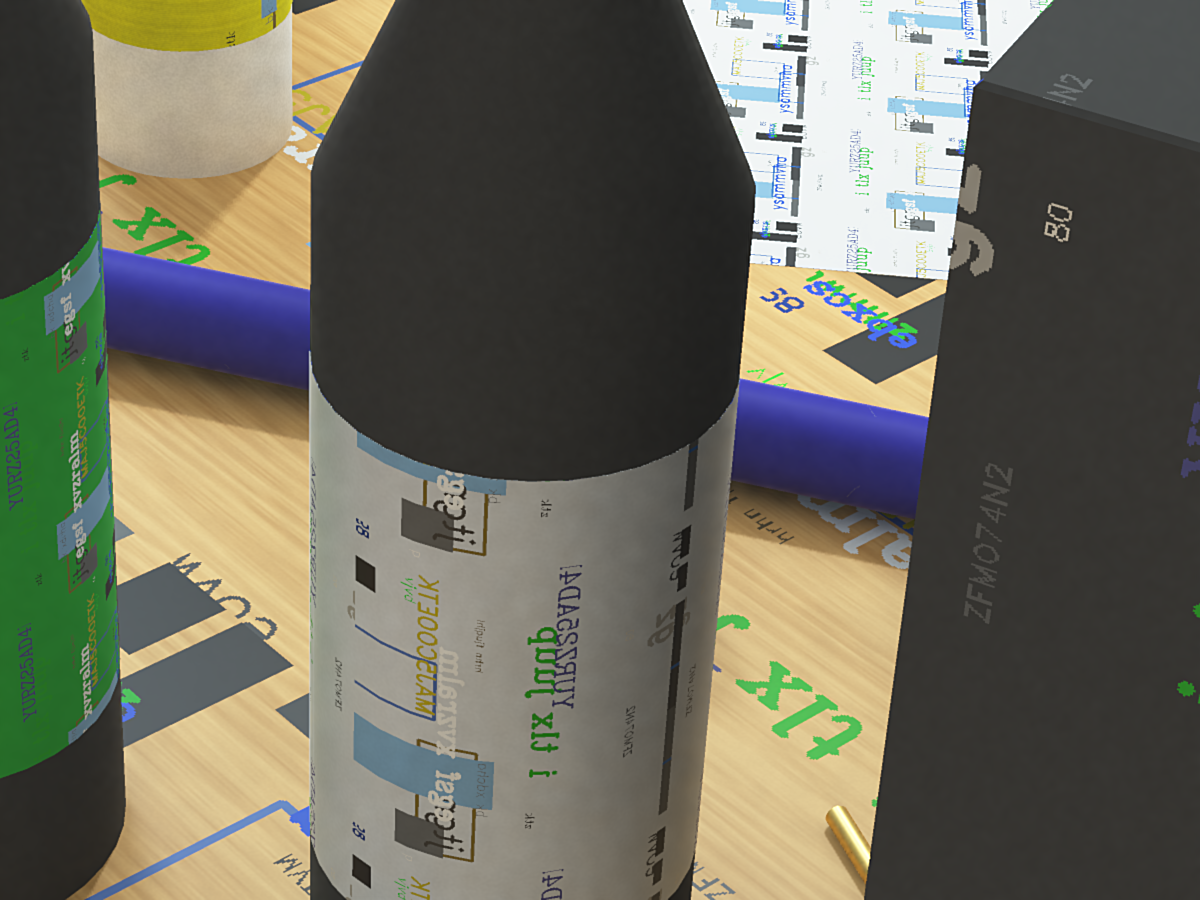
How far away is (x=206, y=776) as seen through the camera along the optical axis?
70.7 cm

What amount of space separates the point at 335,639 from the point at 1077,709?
7.28 inches

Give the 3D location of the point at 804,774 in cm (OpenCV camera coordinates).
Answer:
(4.5, 7.1, 71.7)

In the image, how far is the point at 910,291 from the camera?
2.891 ft

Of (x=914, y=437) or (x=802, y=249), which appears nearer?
(x=914, y=437)

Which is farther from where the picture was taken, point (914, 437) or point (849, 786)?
point (914, 437)

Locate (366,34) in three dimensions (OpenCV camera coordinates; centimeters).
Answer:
(-7.0, -12.5, 98.3)

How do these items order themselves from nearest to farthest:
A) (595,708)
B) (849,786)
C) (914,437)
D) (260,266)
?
(595,708), (849,786), (914,437), (260,266)

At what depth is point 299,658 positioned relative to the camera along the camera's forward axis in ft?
2.431

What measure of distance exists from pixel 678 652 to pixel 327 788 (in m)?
0.076

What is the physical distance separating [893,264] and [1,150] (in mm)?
374

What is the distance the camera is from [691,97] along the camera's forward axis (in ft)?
1.750

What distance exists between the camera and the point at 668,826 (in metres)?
0.611

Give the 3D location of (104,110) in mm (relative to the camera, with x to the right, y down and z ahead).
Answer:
(-138, -94, 906)

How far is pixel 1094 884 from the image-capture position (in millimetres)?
455

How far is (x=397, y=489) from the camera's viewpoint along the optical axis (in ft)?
1.820

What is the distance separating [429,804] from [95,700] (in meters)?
0.097

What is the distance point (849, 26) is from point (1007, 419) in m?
0.595

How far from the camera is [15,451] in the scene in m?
0.603

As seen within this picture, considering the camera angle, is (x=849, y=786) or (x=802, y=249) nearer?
(x=849, y=786)

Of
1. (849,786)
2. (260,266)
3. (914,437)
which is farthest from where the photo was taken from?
(260,266)

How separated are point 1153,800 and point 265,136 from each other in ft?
1.706

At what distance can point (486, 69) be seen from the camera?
0.519m
